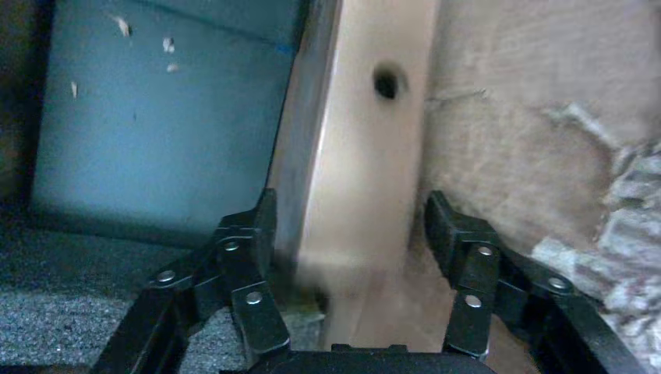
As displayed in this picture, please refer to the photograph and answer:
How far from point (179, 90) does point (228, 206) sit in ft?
0.313

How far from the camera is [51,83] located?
8.95 inches

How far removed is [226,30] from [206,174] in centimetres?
10.7

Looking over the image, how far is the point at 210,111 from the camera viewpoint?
25.5 cm

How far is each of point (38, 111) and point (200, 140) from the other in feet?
0.345

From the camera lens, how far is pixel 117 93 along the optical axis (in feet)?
0.777

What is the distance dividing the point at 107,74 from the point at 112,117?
0.095 feet

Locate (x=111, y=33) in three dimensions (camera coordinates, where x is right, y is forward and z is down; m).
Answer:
(-0.149, 0.226, -0.106)

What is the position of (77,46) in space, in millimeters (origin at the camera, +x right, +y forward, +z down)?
(-170, 225, -97)

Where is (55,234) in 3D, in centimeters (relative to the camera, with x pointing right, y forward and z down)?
(-20.3, 24.7, 3.2)

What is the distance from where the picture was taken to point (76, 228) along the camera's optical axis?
0.831 ft

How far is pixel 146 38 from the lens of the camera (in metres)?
0.231

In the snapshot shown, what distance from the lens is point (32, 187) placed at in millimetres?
240

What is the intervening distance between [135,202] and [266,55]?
0.150 meters

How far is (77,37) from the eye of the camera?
0.733 feet

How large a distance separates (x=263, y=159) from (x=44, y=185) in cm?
15.6

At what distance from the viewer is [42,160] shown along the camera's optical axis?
237mm

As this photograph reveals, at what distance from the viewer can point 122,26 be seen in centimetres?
22.7
